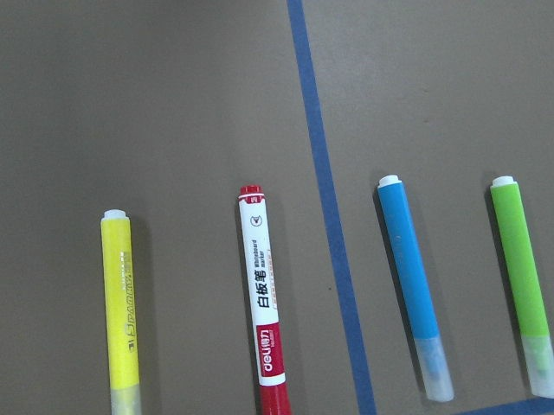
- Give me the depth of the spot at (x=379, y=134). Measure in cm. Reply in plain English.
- It's 26.1 cm away.
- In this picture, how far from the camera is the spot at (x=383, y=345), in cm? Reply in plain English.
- The camera is 24.3 cm from the spot at (x=383, y=345).
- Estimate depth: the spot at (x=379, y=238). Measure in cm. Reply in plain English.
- 25.1 cm, roughly.
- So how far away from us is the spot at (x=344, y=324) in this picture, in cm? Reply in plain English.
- Around 24.3 cm.
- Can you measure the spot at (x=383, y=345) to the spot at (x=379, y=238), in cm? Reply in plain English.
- The distance is about 6.5 cm.
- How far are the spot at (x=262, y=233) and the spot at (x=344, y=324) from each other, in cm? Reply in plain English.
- Around 7.5 cm.
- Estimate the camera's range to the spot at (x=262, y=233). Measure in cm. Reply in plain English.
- Roughly 23.2 cm from the viewpoint.
